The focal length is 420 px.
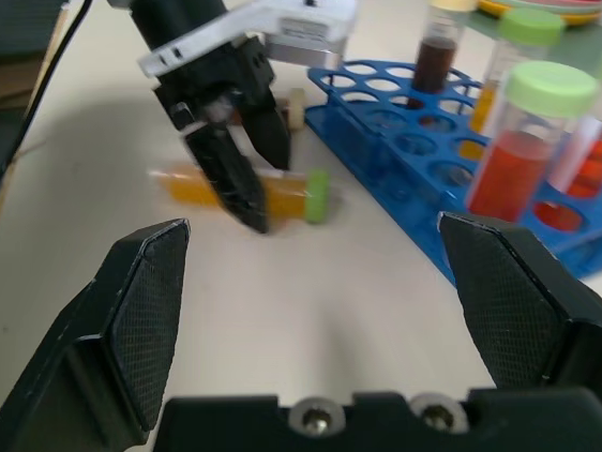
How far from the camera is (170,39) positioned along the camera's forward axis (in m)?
0.21

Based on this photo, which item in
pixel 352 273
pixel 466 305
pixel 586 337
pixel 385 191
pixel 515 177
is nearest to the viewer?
pixel 586 337

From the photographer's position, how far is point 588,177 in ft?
0.76

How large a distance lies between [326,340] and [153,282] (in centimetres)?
13.8

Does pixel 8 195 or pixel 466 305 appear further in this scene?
pixel 8 195

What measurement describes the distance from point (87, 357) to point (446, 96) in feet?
1.06

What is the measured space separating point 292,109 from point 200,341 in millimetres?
213

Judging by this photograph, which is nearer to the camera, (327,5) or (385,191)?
(327,5)

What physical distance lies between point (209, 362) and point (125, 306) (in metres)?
0.13

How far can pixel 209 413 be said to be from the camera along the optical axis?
5.1 centimetres

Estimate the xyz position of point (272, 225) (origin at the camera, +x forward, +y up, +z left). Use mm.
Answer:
(260, 0, 18)

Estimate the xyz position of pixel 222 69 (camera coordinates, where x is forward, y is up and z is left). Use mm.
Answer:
(213, 80, 40)

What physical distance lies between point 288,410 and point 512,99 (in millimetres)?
172

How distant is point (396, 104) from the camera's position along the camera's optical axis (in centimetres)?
33.2

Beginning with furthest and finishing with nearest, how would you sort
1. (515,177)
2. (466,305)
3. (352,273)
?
(352,273), (515,177), (466,305)

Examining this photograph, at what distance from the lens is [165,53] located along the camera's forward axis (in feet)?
0.67

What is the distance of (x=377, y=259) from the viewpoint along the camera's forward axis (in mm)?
247

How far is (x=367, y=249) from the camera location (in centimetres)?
25.3

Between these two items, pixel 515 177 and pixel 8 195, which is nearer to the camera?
pixel 515 177

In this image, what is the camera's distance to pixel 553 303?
66 mm

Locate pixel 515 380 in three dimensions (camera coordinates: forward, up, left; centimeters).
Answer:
(7.4, -2.7, -3.7)

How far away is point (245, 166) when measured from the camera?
238mm

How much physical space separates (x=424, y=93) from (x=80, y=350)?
0.32 metres
